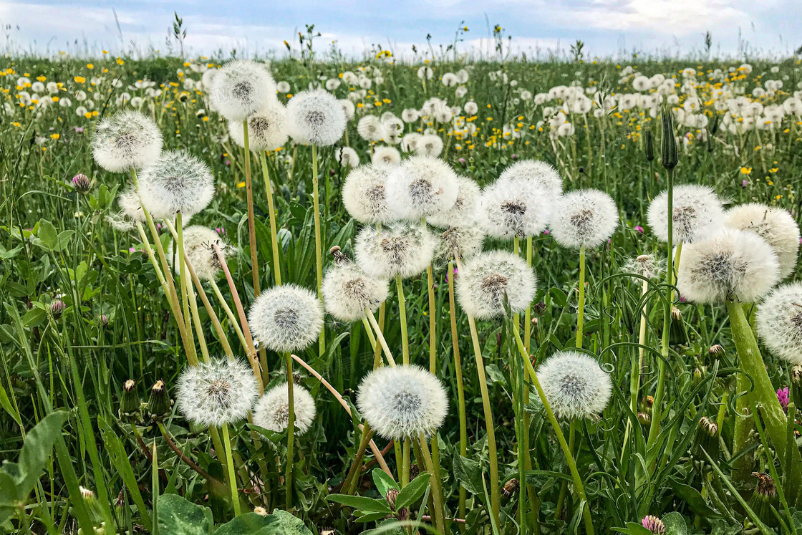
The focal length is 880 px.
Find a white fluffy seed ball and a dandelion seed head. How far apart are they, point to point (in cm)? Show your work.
White fluffy seed ball: at (727, 268), depth ≈ 42.3 cm
Dandelion seed head: at (402, 402), depth ≈ 42.2 cm
Offset across the image ≈ 16.9 cm
Depth offset = 42.3 − 42.2 = 0.1 cm
Straight-line distance = √(offset across the image² + depth offset²) = √(16.9² + 0.1²) = 16.9 cm
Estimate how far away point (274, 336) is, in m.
0.47
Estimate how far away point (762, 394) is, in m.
0.44
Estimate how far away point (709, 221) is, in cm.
43.9
